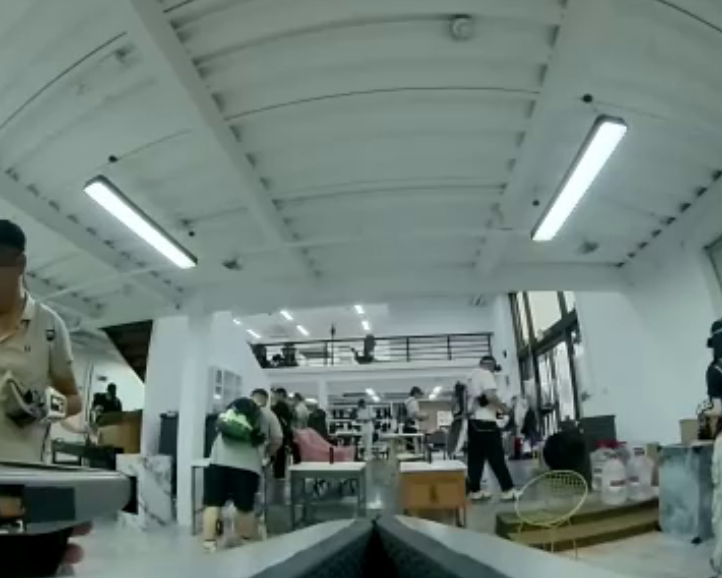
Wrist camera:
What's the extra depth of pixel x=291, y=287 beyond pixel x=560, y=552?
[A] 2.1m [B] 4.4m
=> [A] 2.1m
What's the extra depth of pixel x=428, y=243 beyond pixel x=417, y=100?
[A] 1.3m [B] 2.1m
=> [A] 1.3m
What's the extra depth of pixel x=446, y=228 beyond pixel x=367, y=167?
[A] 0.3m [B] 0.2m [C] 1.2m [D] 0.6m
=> [D] 0.6m
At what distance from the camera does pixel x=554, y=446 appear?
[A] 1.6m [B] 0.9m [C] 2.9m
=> [C] 2.9m
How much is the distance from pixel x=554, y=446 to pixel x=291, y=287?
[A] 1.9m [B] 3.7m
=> [B] 3.7m
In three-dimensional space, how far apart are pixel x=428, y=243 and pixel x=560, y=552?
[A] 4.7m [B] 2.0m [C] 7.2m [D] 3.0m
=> [D] 3.0m
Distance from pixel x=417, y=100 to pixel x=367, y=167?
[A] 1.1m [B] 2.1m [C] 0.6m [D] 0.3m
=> [C] 0.6m
